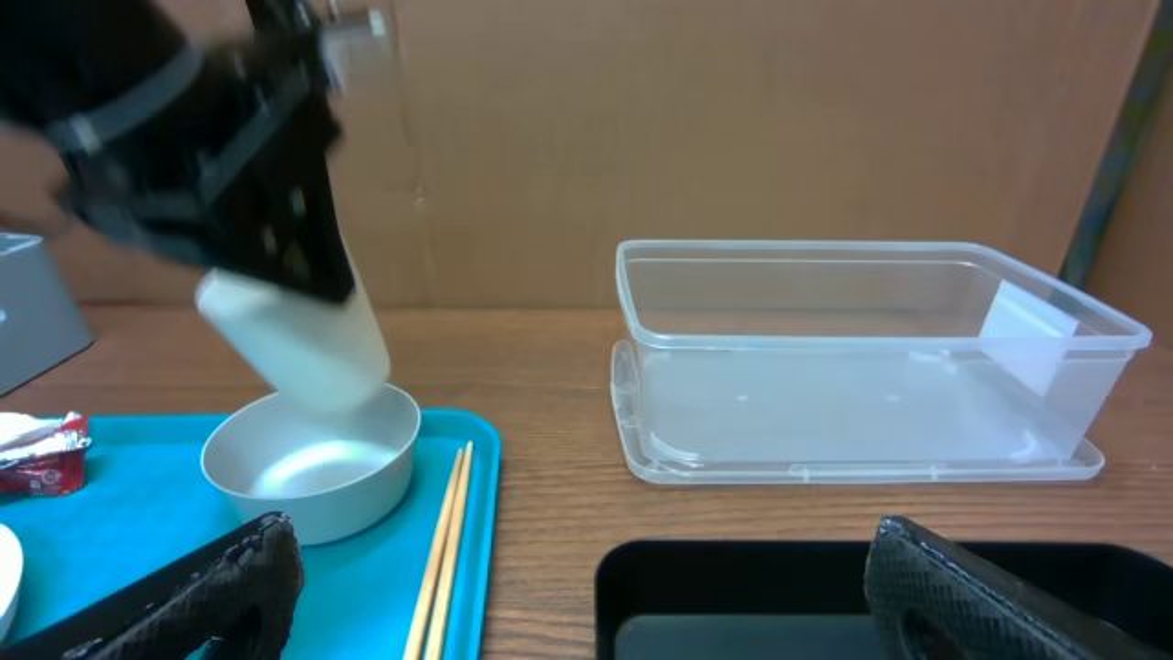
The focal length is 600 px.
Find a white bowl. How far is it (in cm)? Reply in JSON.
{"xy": [303, 464], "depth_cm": 39.0}
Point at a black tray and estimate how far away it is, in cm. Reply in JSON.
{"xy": [699, 598], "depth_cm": 28.7}
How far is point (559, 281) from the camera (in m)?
0.63
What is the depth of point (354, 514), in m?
0.33
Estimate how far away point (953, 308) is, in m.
0.51
